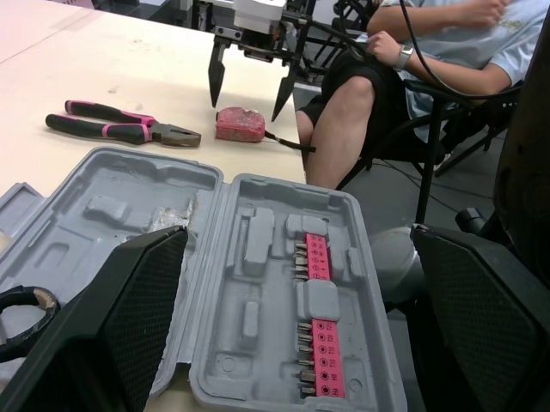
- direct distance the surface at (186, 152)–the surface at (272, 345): 23cm
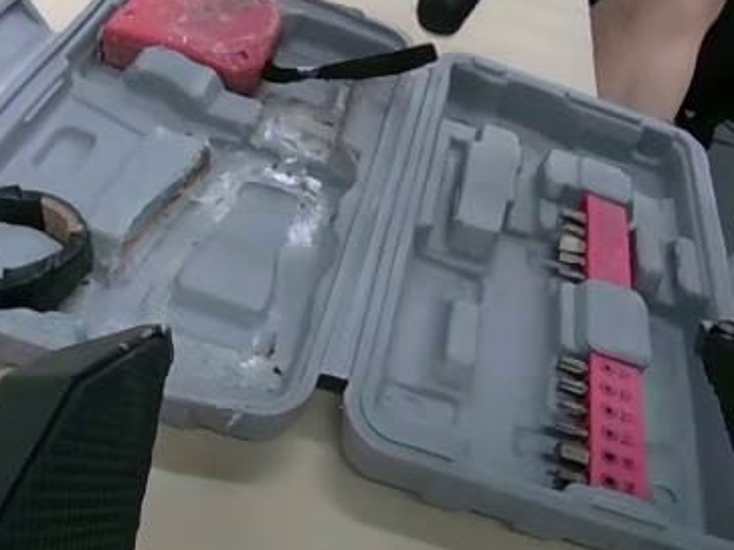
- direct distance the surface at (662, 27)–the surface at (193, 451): 91cm
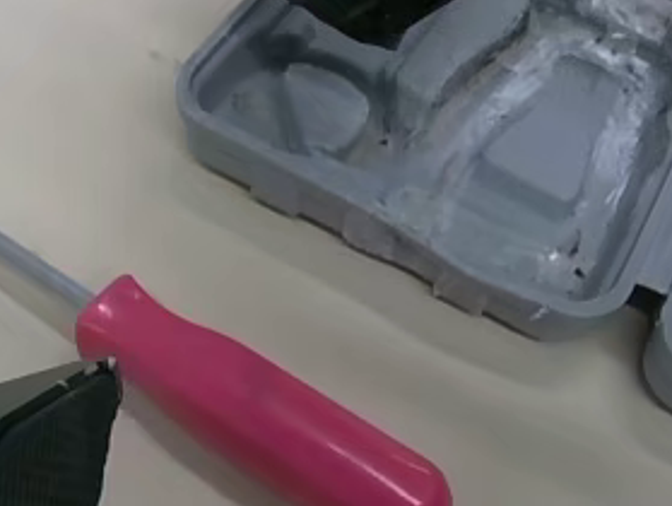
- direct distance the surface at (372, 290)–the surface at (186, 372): 5cm
